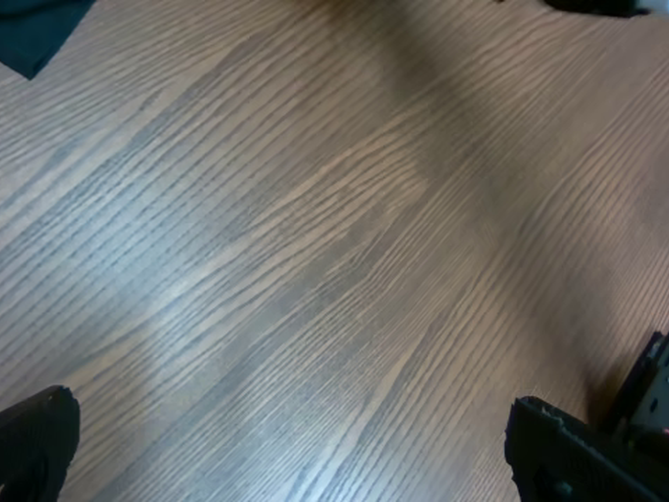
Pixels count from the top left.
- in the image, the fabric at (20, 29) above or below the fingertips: above
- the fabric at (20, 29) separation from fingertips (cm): 34
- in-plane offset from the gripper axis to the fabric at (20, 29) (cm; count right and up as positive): -19, 7
